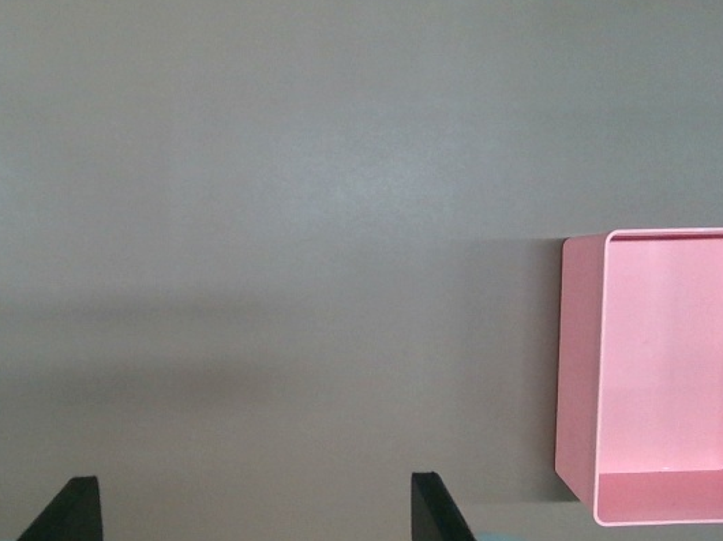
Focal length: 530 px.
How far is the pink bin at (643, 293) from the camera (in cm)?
60.2
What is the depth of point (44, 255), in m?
0.617
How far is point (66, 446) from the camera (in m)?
0.641
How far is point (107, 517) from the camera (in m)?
0.651
